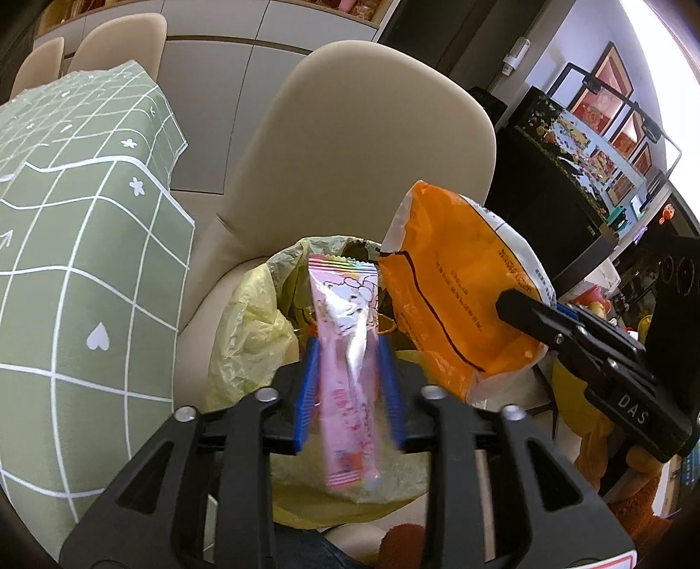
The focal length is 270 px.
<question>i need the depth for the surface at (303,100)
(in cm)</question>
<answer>33.0</answer>
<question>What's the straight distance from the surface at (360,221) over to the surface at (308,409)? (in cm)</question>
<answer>40.1</answer>
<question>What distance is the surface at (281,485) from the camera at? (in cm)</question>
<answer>11.7</answer>
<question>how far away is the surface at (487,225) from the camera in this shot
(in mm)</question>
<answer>135</answer>
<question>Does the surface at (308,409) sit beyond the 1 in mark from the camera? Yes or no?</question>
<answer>Yes.</answer>
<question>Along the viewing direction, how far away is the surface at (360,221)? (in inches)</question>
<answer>17.8</answer>
